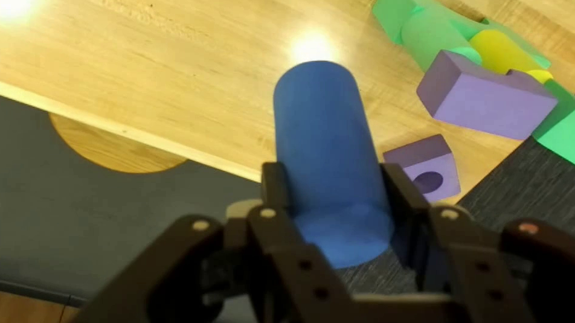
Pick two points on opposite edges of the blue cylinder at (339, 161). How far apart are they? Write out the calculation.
Real size ≈ 3.6 cm
Edge pixels: (286, 176), (375, 151)
Apparent size = √((375 - 286)² + (176 - 151)²) = 92 px
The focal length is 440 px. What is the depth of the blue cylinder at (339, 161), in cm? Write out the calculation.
Depth = focal length · real size / apparent size = 440 · 3.6 / 92 = 17.2 cm
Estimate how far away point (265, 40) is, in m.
0.466
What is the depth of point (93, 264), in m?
2.121
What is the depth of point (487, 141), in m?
0.573
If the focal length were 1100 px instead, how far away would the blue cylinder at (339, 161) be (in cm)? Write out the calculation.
Depth = focal length · real size / apparent size = 1100 · 3.6 / 92 = 43.0 cm
